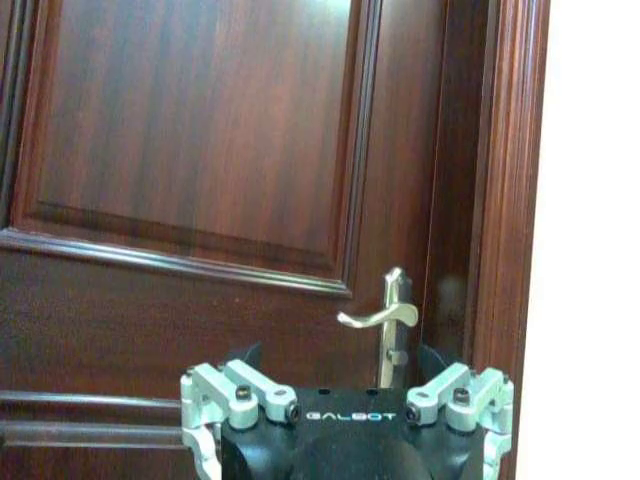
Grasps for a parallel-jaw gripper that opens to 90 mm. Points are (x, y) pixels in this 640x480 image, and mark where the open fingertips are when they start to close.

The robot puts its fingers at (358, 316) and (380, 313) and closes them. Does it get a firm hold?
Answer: No

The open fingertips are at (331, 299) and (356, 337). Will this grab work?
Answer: Yes

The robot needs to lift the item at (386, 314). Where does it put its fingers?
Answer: [[369, 299], [369, 331]]

